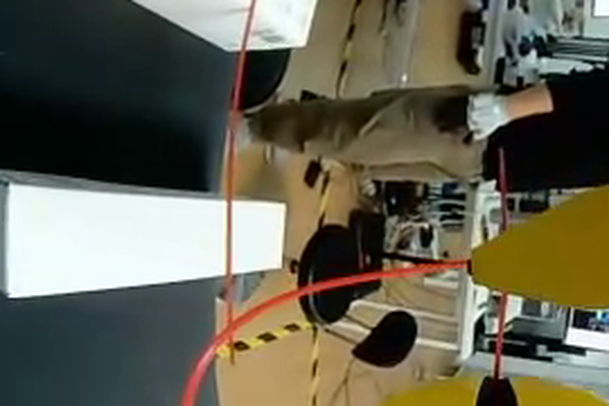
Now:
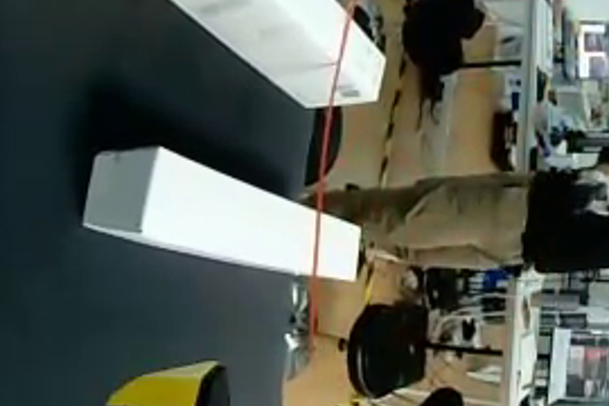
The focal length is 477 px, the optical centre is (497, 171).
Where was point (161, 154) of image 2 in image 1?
[14, 198]
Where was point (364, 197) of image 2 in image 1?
[317, 108]
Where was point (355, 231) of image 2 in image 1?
[276, 206]
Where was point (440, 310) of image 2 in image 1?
[398, 217]
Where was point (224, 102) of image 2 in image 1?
[120, 65]
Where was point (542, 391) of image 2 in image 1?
[499, 305]
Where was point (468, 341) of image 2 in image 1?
[425, 248]
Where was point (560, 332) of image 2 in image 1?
hidden
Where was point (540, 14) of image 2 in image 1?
out of view
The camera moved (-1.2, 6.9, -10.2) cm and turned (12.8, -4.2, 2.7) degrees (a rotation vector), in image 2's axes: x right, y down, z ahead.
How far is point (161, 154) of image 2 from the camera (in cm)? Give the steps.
In image 1: (14, 198)
Lens distortion: too large to triangulate
Depth ≈ 26.3 cm
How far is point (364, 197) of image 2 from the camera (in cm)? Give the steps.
In image 1: (317, 108)
Lens distortion: too large to triangulate
Depth ≈ 150.7 cm
